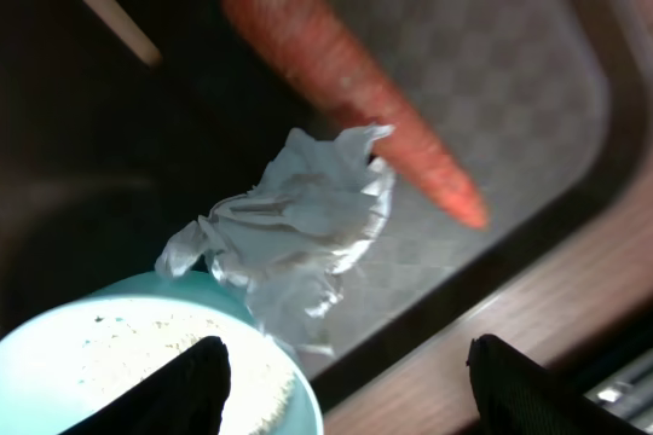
Exercise: find the lateral displacement from the fingertips to the light blue cup. A rough figure will do.
=> Left 12 cm
What is the forward (approach-axis) distance from the jaw tips to the light blue cup? A rough figure will do.
=> 3 cm
